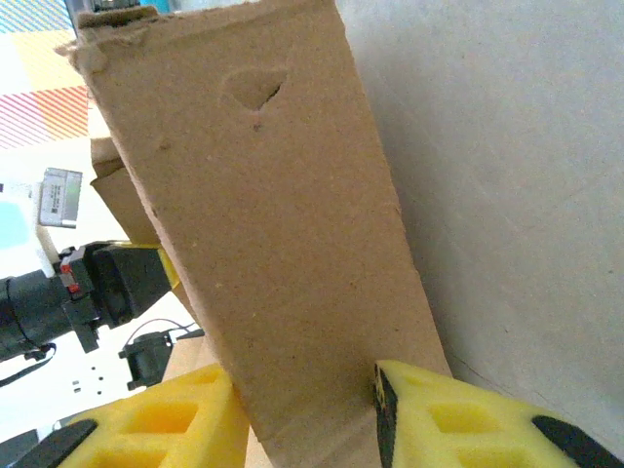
Can you tell how far the spot at pixel [142, 242] is from the camera? Round it.
32 centimetres
Need depth of the spot at pixel [174, 261] from the camera. Round it.
8 centimetres
Which has the larger depth value, the spot at pixel [471, 141] or the spot at pixel [143, 98]?
the spot at pixel [471, 141]
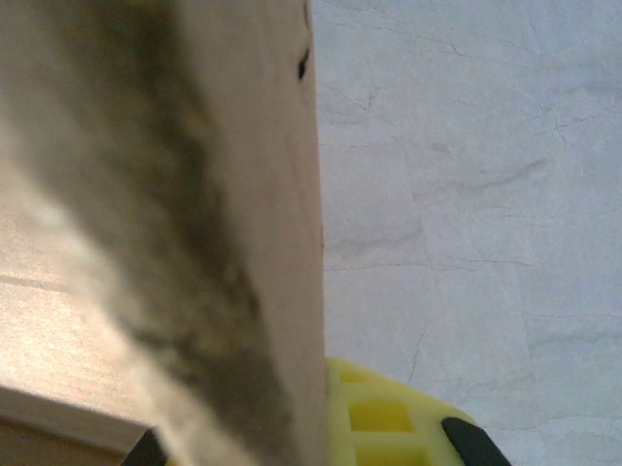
Can you tell how far the spot at pixel [399, 354] is from the camera? Round it.
25 centimetres
Need depth of the spot at pixel [506, 35] from the camera. Round it.
24 centimetres
Which has the larger depth value, the spot at pixel [490, 110] or the spot at pixel [350, 372]?
the spot at pixel [490, 110]
